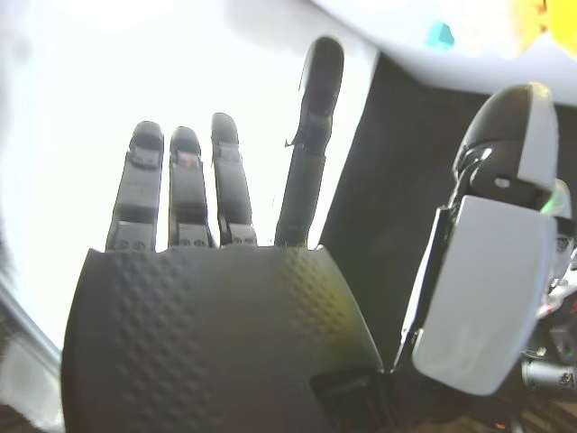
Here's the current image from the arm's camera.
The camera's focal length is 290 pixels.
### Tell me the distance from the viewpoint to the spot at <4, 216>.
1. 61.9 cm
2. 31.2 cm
2.

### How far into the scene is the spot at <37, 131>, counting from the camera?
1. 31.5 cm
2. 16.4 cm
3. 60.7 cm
1.

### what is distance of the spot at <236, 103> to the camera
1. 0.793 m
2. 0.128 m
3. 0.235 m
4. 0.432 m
4.

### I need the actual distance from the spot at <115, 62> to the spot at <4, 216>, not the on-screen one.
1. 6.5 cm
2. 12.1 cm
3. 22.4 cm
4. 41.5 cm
3.

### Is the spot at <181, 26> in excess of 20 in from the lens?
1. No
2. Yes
1.

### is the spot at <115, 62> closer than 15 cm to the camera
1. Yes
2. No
2.

